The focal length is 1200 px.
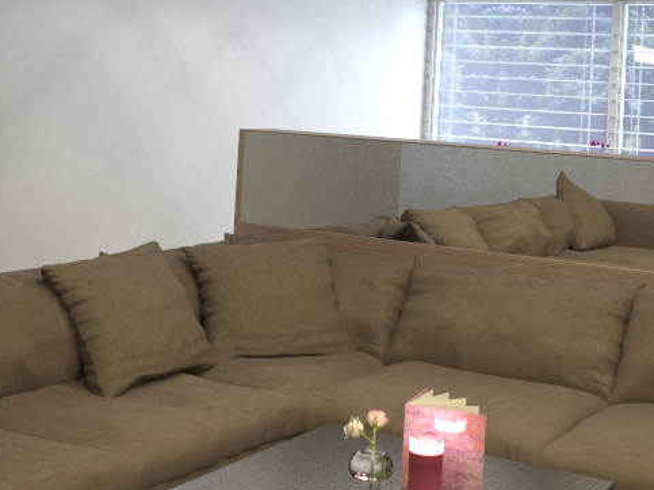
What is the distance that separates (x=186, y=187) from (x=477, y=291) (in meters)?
4.91

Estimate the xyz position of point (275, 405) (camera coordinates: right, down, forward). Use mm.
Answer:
(-126, 390, 3069)

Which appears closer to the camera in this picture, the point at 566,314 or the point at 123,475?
the point at 123,475

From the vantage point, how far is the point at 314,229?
407cm

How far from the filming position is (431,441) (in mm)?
2290

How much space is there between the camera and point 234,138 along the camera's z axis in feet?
28.1

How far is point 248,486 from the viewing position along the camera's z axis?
2345 millimetres

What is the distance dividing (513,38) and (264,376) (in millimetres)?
7903

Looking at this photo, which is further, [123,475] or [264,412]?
[264,412]

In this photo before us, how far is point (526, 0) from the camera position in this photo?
1050 centimetres

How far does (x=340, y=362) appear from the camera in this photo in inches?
137

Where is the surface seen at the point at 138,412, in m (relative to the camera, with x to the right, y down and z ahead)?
(-0.43, 0.38, 2.86)

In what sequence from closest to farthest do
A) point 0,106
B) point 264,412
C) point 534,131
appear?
point 264,412, point 0,106, point 534,131

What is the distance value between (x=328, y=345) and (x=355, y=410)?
485mm

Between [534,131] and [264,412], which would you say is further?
[534,131]

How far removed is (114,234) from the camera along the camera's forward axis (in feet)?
24.9

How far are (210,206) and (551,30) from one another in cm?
382

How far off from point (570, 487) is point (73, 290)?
133 centimetres

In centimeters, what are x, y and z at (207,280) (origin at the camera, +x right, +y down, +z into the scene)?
(-34, 10, 351)

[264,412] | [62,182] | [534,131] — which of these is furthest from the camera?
[534,131]

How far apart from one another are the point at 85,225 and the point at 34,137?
0.72 meters

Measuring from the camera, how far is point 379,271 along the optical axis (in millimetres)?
3656

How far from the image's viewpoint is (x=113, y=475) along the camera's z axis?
8.29 ft
